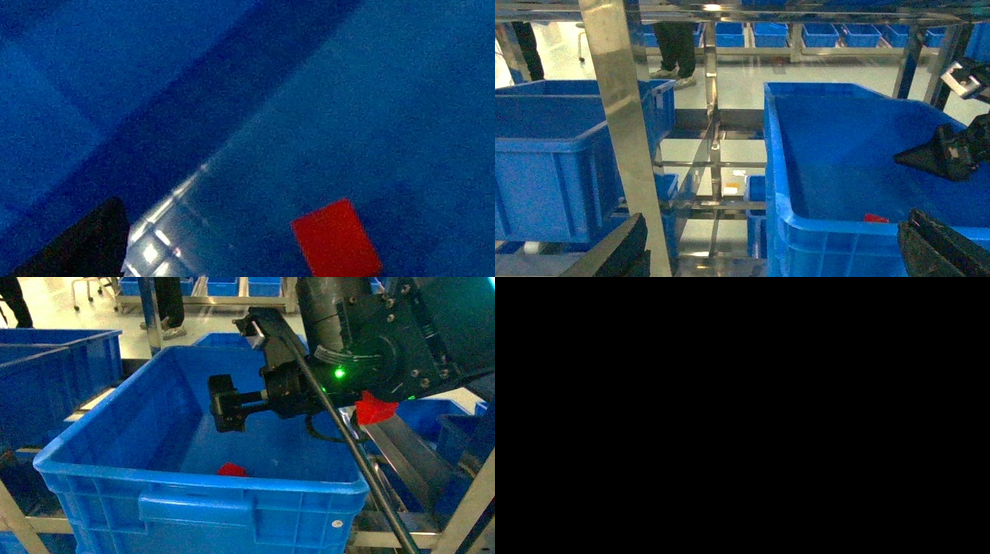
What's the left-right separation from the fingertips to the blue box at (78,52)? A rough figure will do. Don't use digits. Left by twelve centimetres.
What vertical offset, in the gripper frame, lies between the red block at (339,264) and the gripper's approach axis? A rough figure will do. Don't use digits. Down by eleven centimetres.
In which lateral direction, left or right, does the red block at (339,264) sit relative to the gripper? Right.
